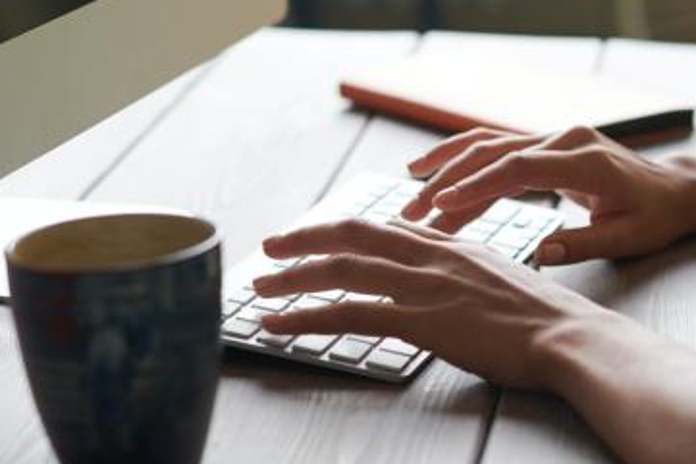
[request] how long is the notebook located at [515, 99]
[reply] Around 0.21 m
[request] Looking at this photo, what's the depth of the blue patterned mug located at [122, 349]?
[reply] Around 1.11 m
